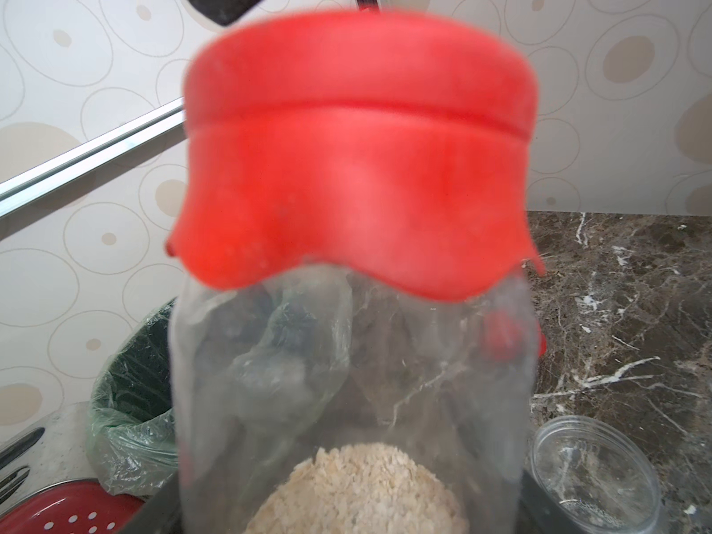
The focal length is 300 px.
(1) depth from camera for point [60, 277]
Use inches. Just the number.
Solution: 16.7
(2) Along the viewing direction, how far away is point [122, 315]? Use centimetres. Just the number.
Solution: 48.2
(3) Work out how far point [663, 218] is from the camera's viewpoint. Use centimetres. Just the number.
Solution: 47.3
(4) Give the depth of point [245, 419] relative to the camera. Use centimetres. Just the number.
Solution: 6.5
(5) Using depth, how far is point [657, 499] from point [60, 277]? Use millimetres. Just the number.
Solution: 725
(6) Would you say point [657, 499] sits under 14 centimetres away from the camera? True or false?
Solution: False
